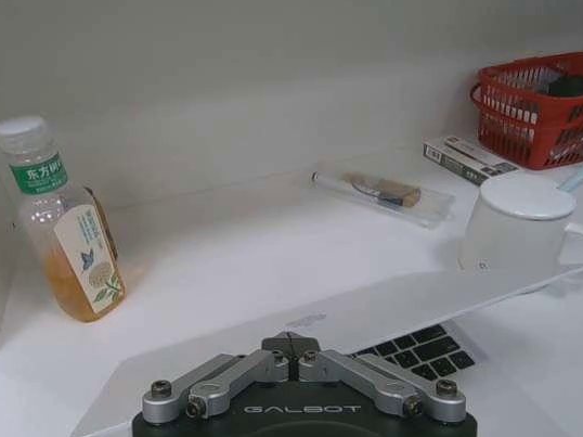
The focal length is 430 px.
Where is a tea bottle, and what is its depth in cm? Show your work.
Location: (61, 235)
Edges: (20, 119), (105, 313)
Apparent size = √((105 − 20)² + (313 − 119)²) = 212 px
Real size ≈ 20.2 cm
Depth = focal length × real size / apparent size = 430 × 20.2 / 212 = 41.0 cm
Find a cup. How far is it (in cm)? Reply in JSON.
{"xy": [520, 235], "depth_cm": 39.8}
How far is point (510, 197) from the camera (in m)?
0.408
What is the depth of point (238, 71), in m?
0.575
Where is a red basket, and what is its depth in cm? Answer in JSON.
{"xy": [547, 111], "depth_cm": 57.4}
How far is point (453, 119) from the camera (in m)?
0.733
